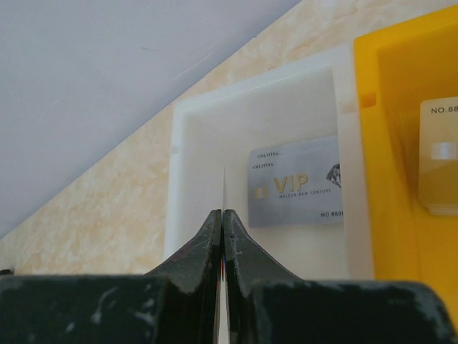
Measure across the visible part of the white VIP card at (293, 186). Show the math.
Physical span: about 6.0 cm
Edges: (291, 143), (296, 224)
Span in pixels = sqrt((296 - 291)^2 + (224 - 143)^2) = 81 px
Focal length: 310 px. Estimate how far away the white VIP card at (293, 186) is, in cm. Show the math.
Distance = focal length * physical span / span in pixels = 310 * 6.0 / 81 = 23.0 cm
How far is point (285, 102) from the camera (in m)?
0.188
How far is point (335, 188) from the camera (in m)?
0.209
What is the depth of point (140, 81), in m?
0.318
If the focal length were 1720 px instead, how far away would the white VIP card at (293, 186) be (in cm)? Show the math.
Distance = focal length * physical span / span in pixels = 1720 * 6.0 / 81 = 127.4 cm
